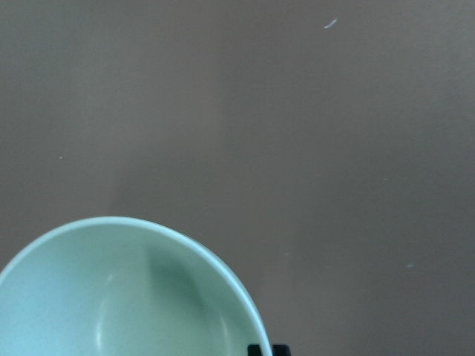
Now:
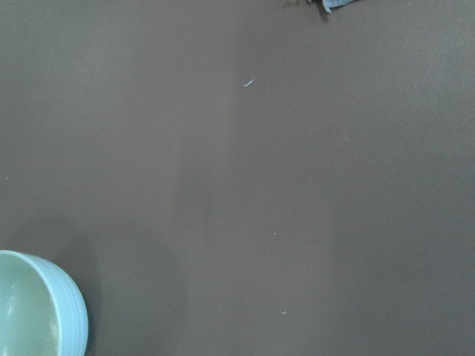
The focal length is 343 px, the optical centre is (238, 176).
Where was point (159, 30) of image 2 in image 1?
out of view
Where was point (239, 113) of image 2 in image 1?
[326, 55]
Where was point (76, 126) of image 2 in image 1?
[135, 94]
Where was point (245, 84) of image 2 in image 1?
[329, 25]
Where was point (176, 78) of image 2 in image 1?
[246, 30]
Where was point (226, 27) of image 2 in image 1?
out of view
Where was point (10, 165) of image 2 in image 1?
[62, 143]
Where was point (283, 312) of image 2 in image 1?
[409, 267]
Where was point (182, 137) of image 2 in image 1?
[259, 90]
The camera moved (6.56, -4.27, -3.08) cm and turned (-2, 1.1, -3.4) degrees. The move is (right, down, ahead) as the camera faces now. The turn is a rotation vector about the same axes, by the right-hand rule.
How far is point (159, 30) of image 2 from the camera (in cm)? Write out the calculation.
Match in image 1: out of view, so can't triangulate
Estimated depth ≈ 33.2 cm
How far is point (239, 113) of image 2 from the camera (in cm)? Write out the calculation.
Match in image 1: (326, 55)
Lens distortion: small
Without the rotation = (326, 55) rotated by (2, -1.1, 3.4) degrees = (328, 47)
Disparity in x = 328 - 239 = 89 px
Pixels from centre = 328 - 238 = 90 px
Depth = (focal length * move right - pixels from centre * move ahead) / disparity = (343 * 6.56 - 90 * (-3.08)) / 89 = (2250.08 - (-277.2)) / 89 = 2527.28 / 89 = 28.4 cm
